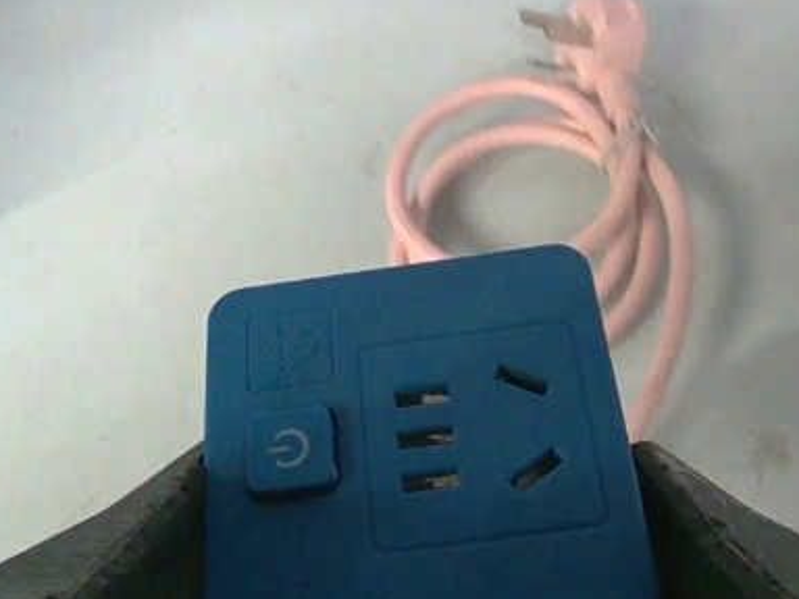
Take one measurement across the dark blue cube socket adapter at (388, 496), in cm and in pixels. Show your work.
Real span ≈ 5.7 cm
Edge pixels: (207, 519), (632, 466)
Span in the image = √((632 - 207)² + (519 - 466)²) = 428 px
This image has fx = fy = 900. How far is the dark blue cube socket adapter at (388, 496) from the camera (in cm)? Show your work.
Distance = focal length · real span / span in the image = 900 · 5.7 / 428 = 12.0 cm
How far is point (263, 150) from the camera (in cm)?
33.7
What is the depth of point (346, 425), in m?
0.124
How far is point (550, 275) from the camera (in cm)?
13.3
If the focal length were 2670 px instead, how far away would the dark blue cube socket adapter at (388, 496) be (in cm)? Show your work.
Distance = focal length · real span / span in the image = 2670 · 5.7 / 428 = 35.6 cm
